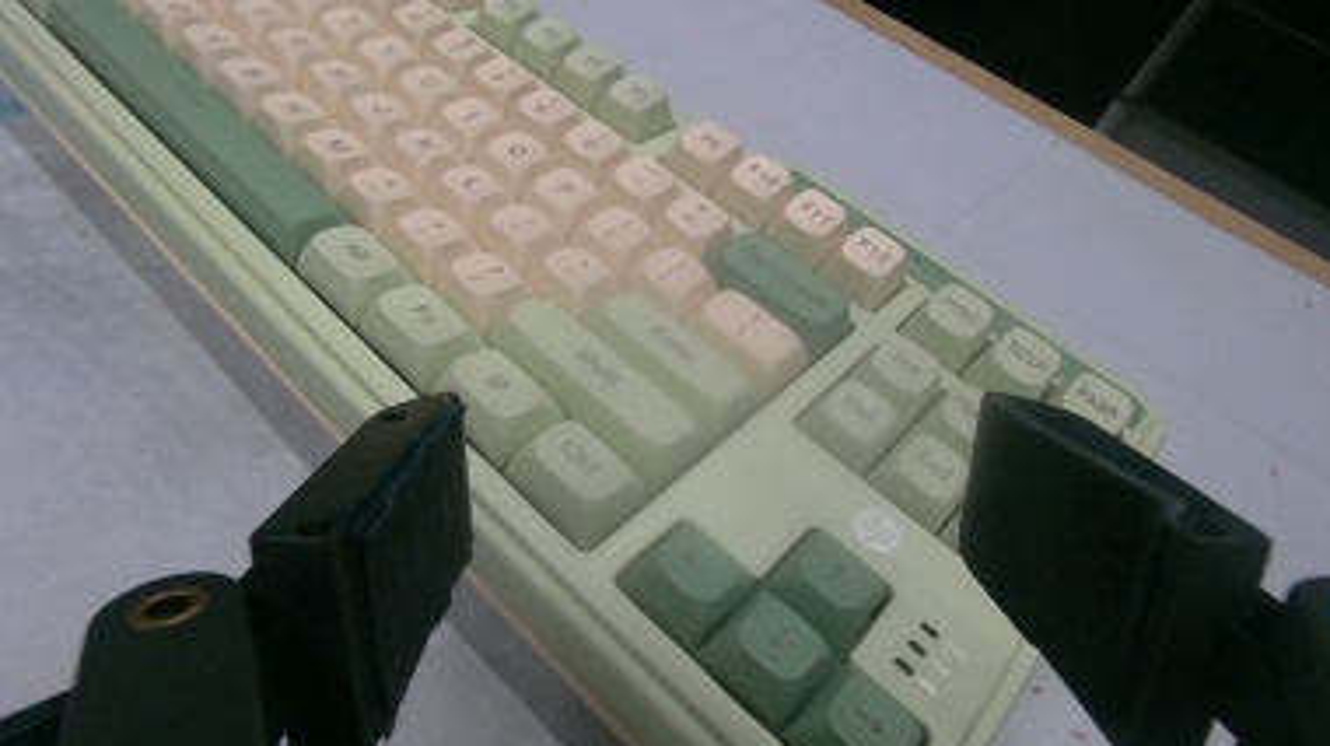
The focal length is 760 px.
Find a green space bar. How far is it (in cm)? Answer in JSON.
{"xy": [257, 183], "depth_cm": 17.3}
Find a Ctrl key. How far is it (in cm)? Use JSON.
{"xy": [579, 481], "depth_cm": 14.0}
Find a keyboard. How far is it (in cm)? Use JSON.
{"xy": [442, 201], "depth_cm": 18.6}
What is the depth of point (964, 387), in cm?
17.4
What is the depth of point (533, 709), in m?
0.14
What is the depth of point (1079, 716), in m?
0.17
